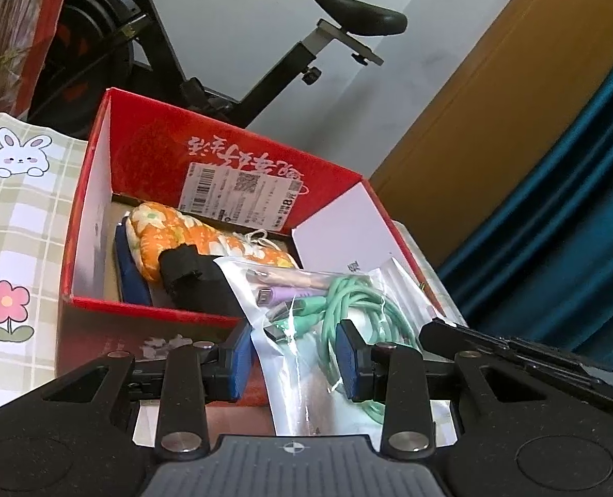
Looking at this photo, is point (199, 429) or point (72, 121) farther from where the picture was taken? Answer in JSON. Answer: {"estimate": "point (72, 121)"}
What's the z-distance of point (372, 102) from the camera? Measure in centimetres. No need to be exact. Answer in JSON. Answer: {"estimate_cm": 108}
Depth of point (290, 30) from the viewer? Measure in centimetres. No need to be exact. Answer in JSON. Answer: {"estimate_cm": 112}
Quick one: depth of point (37, 343)? Measure in centimetres. No need to be exact. Answer in JSON. Answer: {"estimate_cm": 24}
